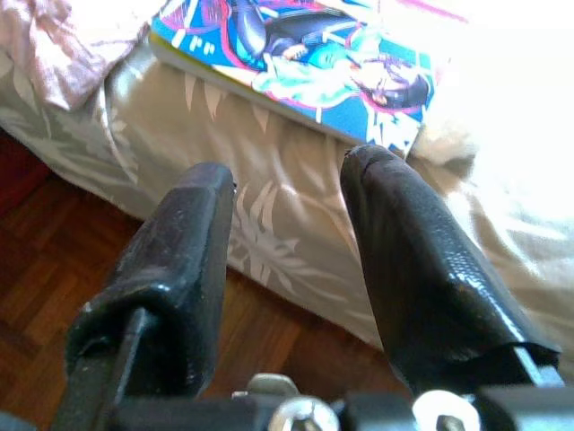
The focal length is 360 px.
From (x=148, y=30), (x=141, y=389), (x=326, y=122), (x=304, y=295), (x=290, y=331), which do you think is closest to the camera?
(x=141, y=389)

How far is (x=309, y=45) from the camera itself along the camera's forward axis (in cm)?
27.5

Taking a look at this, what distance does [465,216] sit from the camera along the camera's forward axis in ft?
0.788

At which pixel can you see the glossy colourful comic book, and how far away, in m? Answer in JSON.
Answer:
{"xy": [306, 62], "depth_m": 0.268}

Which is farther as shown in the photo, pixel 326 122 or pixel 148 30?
pixel 148 30

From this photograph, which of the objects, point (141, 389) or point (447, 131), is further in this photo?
point (447, 131)

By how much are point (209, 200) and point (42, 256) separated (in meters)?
0.829

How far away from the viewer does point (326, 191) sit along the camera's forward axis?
0.260m

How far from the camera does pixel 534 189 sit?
24.0 cm

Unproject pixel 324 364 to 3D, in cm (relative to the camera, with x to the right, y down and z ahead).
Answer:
(6.5, 25.8, 59.7)

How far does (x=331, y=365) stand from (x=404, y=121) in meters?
0.473

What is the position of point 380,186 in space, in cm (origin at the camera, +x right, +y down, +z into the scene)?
(2.0, -0.5, 7.5)

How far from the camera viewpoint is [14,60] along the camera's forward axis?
0.311 meters

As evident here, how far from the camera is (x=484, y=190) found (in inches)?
9.54

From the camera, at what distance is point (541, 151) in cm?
24.9

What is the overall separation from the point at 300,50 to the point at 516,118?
0.166 m

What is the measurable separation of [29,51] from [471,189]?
36.2 centimetres

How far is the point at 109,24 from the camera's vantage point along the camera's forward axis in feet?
0.939
